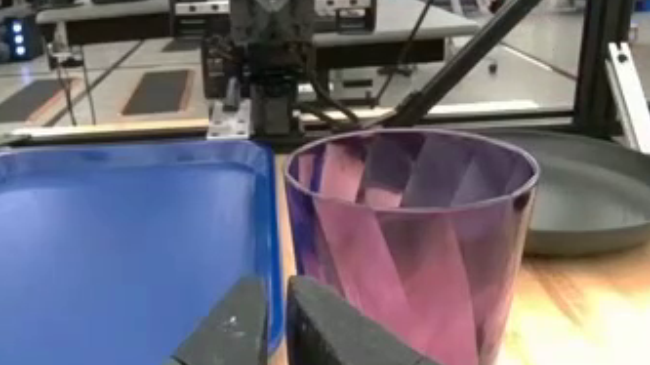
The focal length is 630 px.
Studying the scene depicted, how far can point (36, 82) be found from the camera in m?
5.35

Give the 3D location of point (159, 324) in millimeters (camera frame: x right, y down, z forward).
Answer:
(-112, 96, 412)

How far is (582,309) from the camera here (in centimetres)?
43.4

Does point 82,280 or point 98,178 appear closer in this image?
point 82,280

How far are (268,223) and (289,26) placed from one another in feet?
0.56

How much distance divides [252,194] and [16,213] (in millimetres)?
240

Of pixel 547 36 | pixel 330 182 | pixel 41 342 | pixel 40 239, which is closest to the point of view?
pixel 330 182

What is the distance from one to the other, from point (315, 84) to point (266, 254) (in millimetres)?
321

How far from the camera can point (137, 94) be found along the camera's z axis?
14.227 feet

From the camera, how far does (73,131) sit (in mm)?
819

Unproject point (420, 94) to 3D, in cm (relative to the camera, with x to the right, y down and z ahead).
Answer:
(10.6, -10.1, 76.5)

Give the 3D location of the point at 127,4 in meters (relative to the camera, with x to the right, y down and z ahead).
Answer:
(-0.356, -0.321, 1.107)

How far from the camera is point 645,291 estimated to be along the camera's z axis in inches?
17.92

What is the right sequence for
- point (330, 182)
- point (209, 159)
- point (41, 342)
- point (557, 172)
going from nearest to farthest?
point (330, 182)
point (41, 342)
point (557, 172)
point (209, 159)

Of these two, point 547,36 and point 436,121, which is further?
point 547,36

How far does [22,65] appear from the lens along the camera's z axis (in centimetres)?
592.5

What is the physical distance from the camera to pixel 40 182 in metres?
0.68

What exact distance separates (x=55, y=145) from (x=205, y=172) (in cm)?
24.4

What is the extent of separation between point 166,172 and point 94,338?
12.85 inches

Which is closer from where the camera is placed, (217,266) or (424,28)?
(217,266)

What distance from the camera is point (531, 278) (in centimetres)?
47.2

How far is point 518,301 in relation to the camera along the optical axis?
44.3 cm

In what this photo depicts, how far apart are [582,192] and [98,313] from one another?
430 mm
